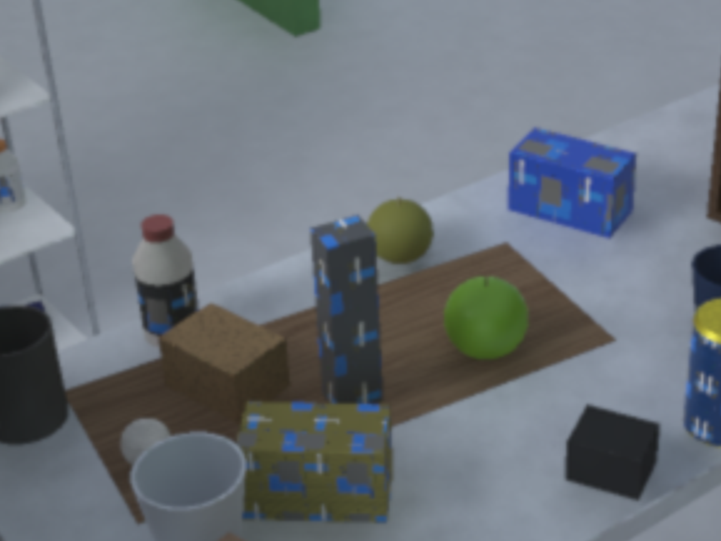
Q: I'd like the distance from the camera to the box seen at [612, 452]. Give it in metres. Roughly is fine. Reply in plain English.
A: That's 1.2 meters.
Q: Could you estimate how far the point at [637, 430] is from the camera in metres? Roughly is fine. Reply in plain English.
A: It's 1.2 meters away.
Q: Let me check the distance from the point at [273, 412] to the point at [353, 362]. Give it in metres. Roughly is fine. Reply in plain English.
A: About 0.1 meters apart.
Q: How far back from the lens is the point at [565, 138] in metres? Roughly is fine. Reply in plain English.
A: Close to 1.6 meters.
